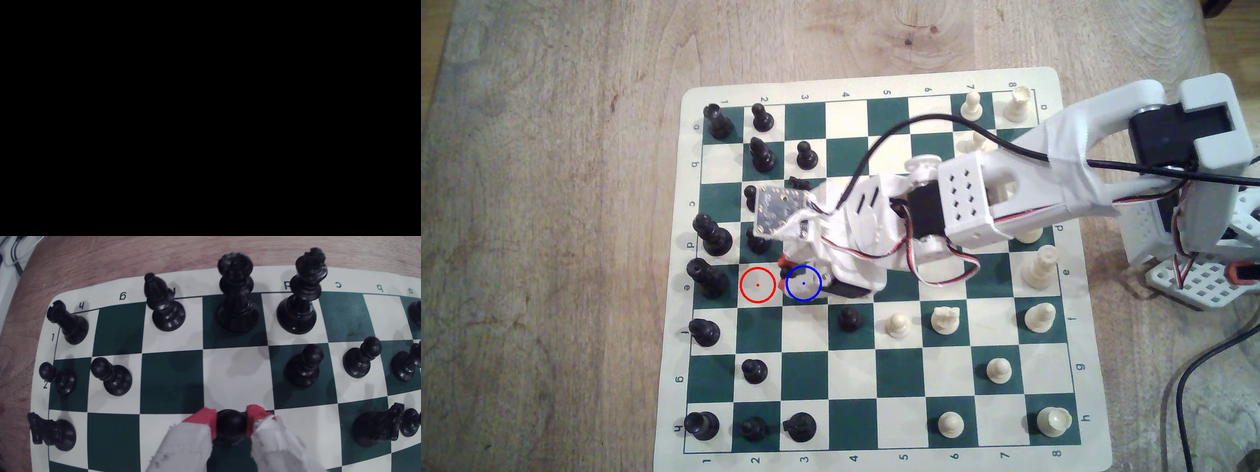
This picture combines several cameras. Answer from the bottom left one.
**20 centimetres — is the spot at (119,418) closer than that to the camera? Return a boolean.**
true

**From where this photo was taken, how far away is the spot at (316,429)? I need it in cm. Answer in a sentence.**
The spot at (316,429) lies at roughly 13.2 centimetres from the camera.

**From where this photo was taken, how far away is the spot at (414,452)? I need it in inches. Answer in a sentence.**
Looking through the camera, the spot at (414,452) is about 4.5 inches away.

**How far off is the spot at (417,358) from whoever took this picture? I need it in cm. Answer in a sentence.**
The distance from the camera to the spot at (417,358) is 11.4 centimetres.

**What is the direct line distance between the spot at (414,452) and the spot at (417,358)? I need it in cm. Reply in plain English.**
Straight-line distance, the spot at (414,452) to the spot at (417,358): 6.3 centimetres.

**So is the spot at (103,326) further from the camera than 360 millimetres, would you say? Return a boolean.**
false

